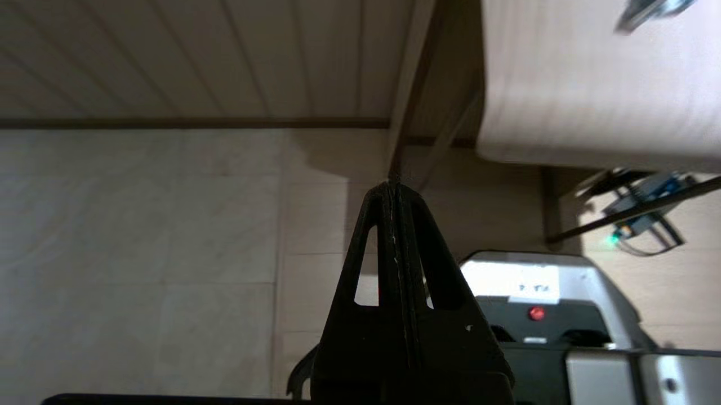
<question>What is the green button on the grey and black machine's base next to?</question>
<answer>The button is red, not green; it's near a white label.</answer>
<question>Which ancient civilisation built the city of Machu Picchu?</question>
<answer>The Inca built Machu Picchu in the 15th century.</answer>
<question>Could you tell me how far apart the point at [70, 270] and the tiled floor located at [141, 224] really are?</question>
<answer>22.8 cm.</answer>
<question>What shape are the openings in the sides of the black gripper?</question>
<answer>They are long and slanted, narrowing towards the tip.</answer>
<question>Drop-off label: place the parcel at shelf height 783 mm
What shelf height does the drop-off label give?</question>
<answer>783 mm</answer>
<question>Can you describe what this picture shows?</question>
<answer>A black gripper points out over a pale floor, with a panelled surface, a light wooden tabletop and a grey and black machine base around it.</answer>
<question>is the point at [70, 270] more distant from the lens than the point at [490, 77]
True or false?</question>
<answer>True.</answer>
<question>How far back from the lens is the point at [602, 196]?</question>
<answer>113.8 cm.</answer>
